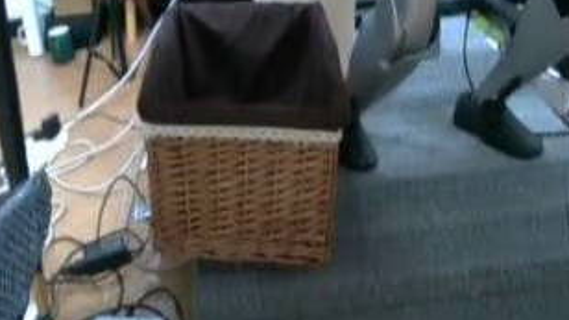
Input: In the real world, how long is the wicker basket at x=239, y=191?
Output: 0.292 metres
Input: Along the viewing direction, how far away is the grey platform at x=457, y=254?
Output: 0.981 metres
